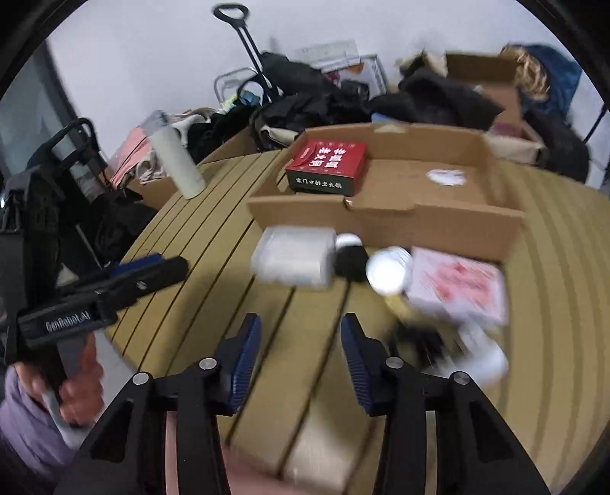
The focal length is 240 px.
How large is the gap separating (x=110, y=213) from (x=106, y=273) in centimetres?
76.3

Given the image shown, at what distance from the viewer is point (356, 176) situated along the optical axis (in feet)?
1.02

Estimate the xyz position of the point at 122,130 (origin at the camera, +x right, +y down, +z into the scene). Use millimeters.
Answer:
(-1345, -966, 1179)

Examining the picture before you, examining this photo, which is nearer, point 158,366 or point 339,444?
point 339,444

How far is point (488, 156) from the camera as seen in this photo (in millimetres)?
229

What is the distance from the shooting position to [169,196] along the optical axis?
2.403ft

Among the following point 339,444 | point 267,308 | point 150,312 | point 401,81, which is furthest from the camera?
point 401,81

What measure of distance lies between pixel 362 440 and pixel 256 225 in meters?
0.31

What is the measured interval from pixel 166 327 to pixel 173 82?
139.3cm

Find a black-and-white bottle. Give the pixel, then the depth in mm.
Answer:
(349, 259), 229 mm

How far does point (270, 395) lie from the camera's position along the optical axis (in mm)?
190

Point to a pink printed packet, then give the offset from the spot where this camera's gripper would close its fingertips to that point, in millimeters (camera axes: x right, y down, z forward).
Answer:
(457, 286), offset (143, -11, 51)

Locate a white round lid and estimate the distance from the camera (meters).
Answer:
[388,270], 0.213 meters

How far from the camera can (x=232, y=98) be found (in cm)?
74.7

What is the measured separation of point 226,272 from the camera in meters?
0.30

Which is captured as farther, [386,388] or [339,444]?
[339,444]

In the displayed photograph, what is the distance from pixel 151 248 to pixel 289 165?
0.33 metres

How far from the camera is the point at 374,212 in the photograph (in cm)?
21.6

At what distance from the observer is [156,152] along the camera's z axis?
0.40 m

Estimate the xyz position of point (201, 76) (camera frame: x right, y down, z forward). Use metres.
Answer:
(-0.521, -0.952, 0.867)
